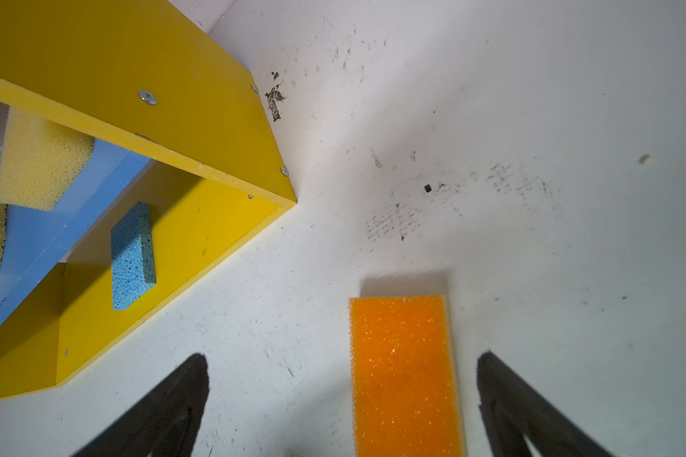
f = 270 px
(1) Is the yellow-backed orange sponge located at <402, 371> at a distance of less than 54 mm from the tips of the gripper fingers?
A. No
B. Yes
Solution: A
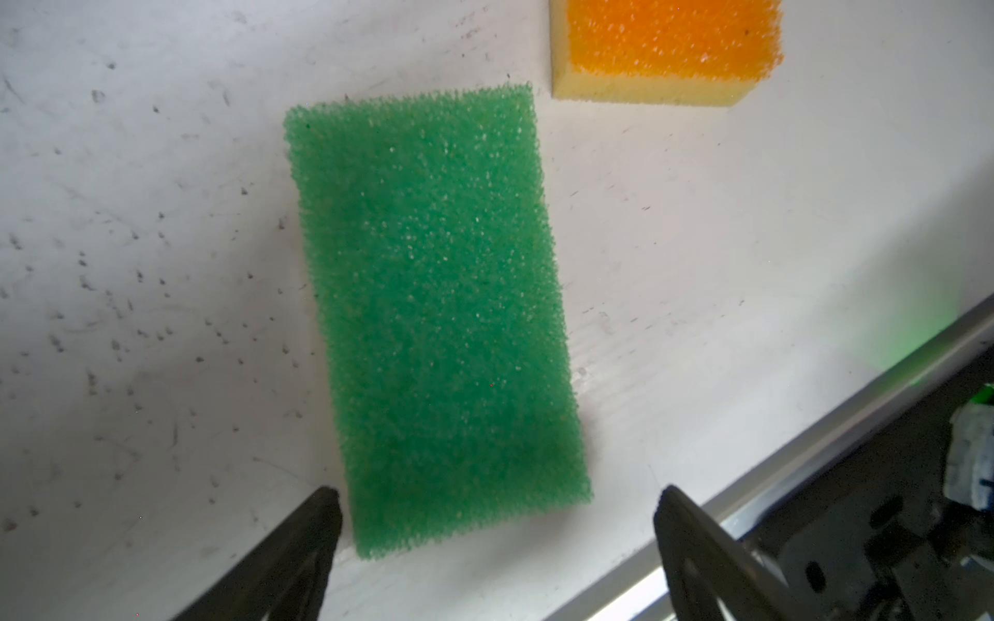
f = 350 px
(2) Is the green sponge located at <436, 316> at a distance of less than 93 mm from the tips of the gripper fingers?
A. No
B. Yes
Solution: B
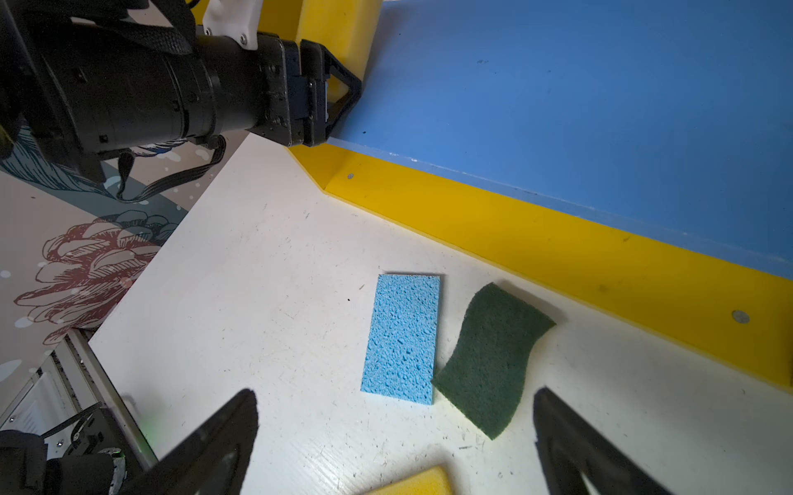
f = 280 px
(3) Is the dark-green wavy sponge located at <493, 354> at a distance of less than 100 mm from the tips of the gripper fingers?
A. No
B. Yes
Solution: A
